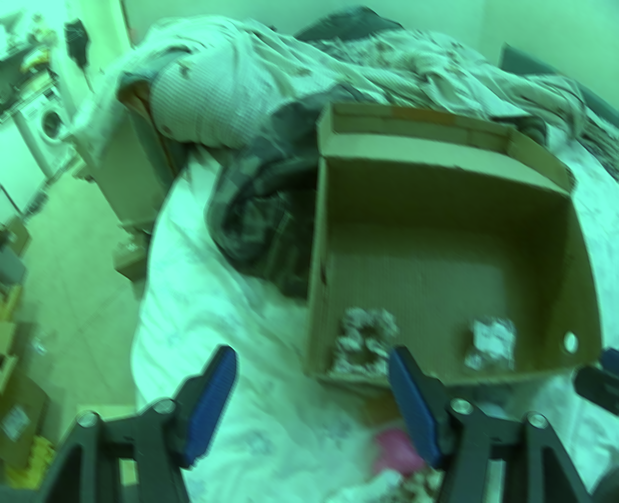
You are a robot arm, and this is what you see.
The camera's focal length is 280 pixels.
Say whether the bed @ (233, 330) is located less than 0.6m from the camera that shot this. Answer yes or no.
yes
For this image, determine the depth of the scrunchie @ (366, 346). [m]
0.252
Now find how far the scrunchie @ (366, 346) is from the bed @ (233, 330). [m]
0.133
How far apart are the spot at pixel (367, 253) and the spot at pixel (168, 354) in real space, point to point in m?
0.243
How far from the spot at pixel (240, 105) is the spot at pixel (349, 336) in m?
0.392
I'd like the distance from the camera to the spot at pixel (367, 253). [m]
0.306
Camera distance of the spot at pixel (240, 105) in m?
0.417
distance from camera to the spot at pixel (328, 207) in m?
0.295
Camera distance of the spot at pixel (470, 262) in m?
0.291
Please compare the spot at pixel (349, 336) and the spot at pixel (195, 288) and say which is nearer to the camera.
spot at pixel (349, 336)
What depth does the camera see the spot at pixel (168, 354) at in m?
0.260
